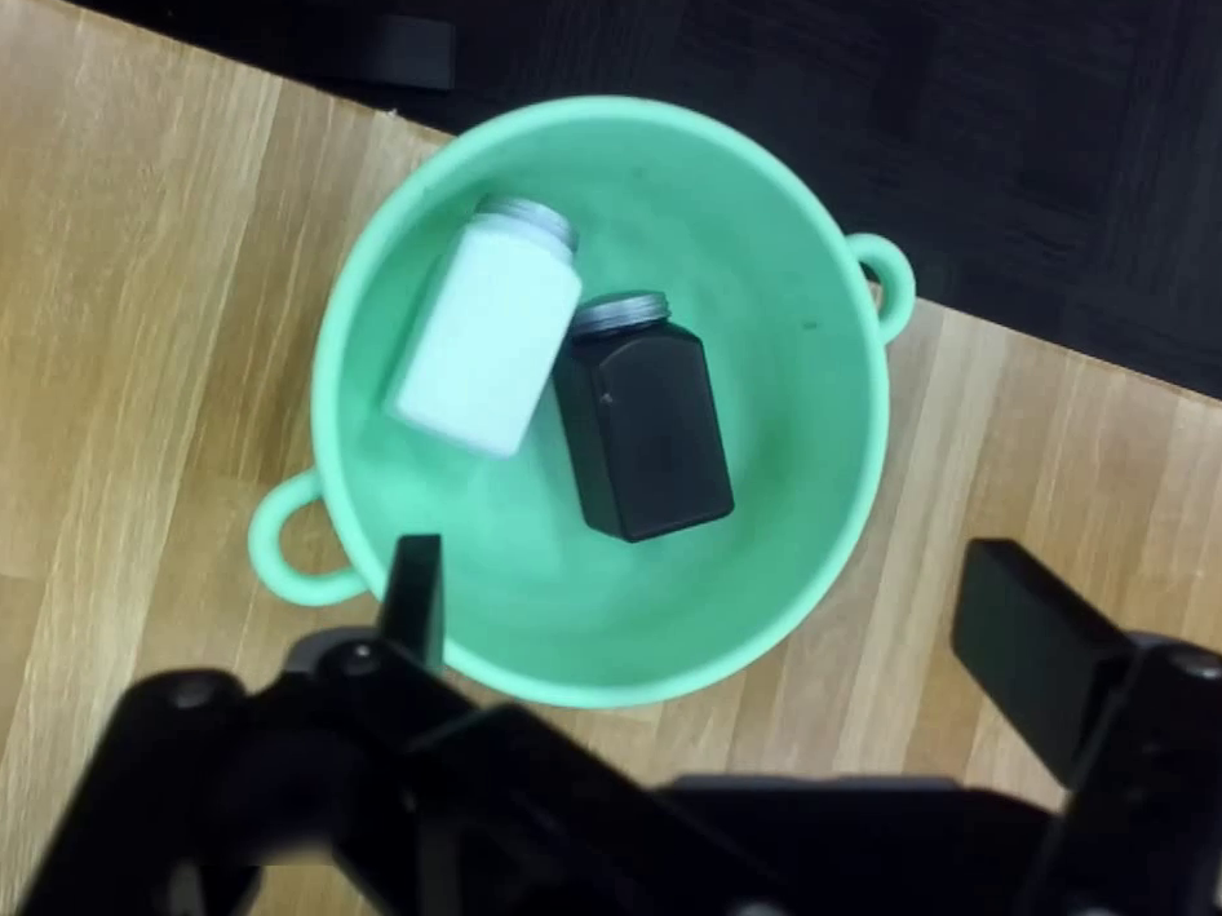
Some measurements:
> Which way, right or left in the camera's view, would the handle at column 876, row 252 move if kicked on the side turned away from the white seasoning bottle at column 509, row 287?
Left
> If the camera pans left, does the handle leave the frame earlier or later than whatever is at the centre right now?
Earlier
